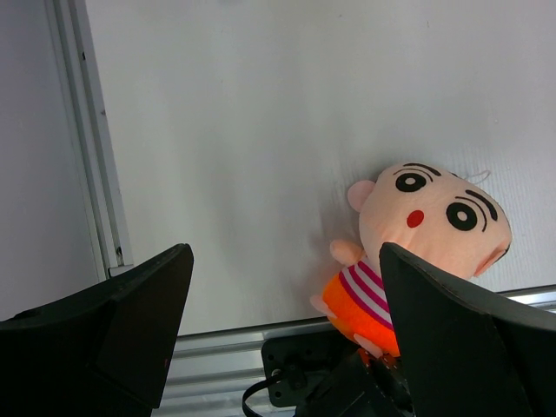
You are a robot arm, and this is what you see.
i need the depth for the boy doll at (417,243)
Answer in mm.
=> Somewhere near 255 mm.
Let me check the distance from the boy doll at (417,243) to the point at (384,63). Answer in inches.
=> Looks like 7.5 in.
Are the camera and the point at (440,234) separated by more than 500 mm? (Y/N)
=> N
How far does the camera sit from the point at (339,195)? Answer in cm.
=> Roughly 34.8 cm from the viewpoint.
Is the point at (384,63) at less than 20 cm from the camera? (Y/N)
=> N
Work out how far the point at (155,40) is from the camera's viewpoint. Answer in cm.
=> About 36.1 cm from the camera.
